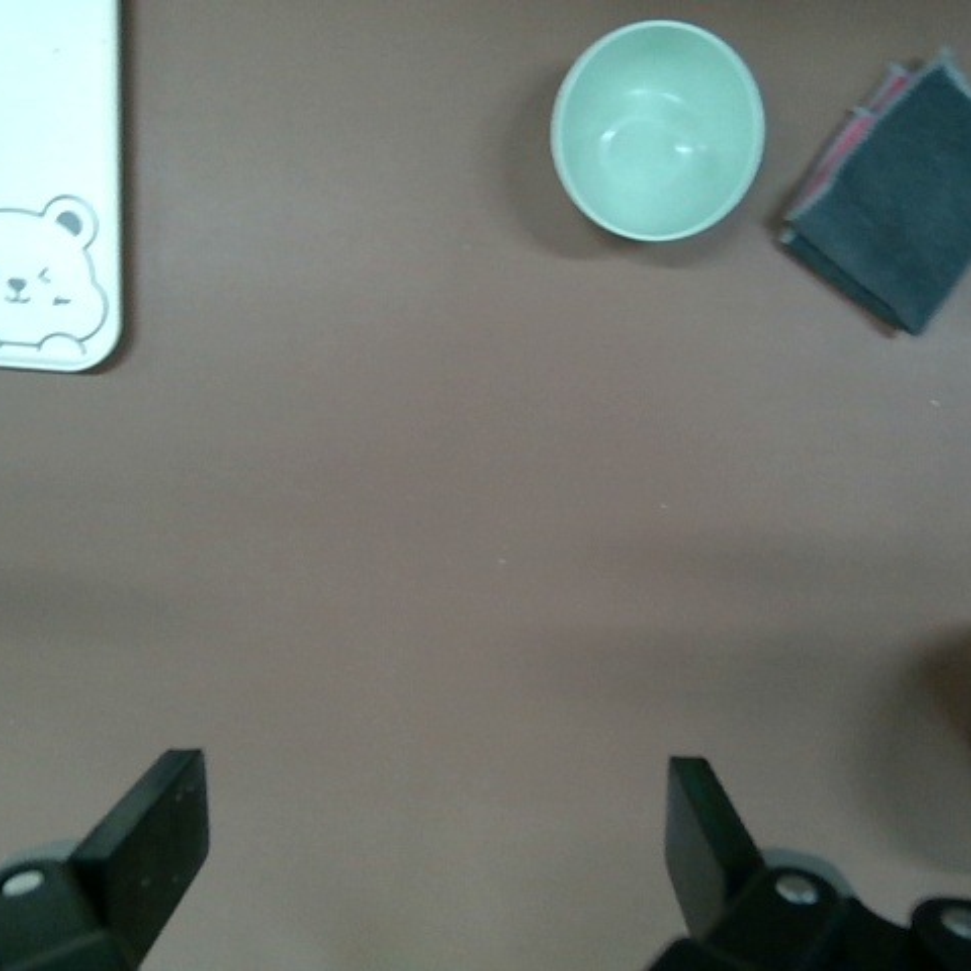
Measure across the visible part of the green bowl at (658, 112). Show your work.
Physical size ≈ 12.2 cm
Opposite edges: (551, 130), (763, 130)
Apparent size = 763 - 551 = 212 px
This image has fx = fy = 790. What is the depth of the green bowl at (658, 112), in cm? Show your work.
Depth = focal length × physical size / apparent size = 790 × 12.2 / 212 = 45.5 cm
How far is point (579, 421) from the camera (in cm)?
52.7
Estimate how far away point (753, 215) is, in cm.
50.4
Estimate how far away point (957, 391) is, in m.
0.524
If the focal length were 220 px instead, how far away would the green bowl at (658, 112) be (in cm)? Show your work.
Depth = focal length × physical size / apparent size = 220 × 12.2 / 212 = 12.7 cm
